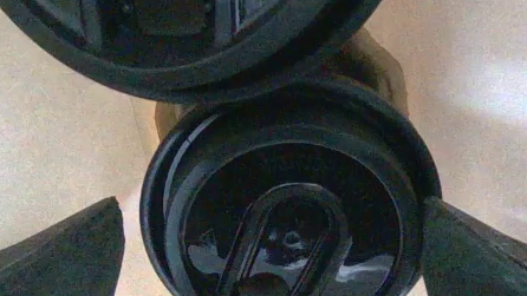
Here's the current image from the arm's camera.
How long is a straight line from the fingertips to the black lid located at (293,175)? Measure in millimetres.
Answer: Roughly 20 mm.
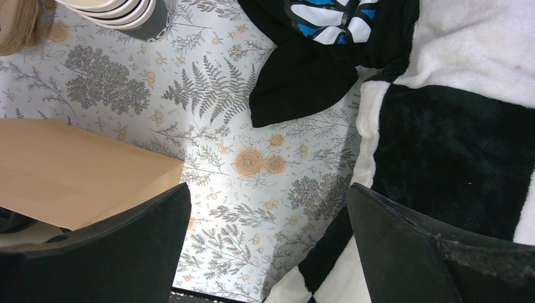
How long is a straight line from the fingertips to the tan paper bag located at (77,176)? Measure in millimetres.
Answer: Roughly 180 mm.
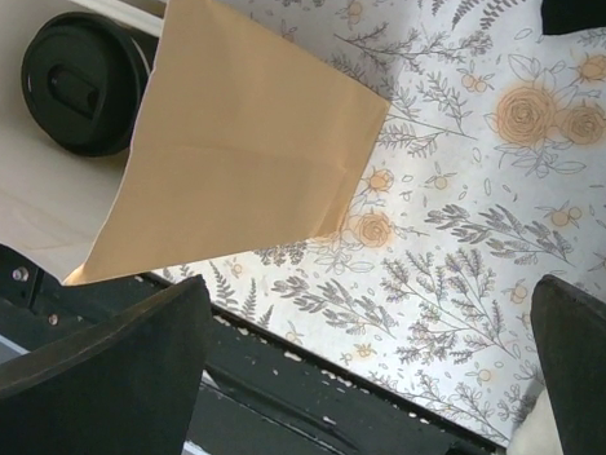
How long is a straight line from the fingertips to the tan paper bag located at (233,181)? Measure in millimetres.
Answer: Roughly 131 mm.
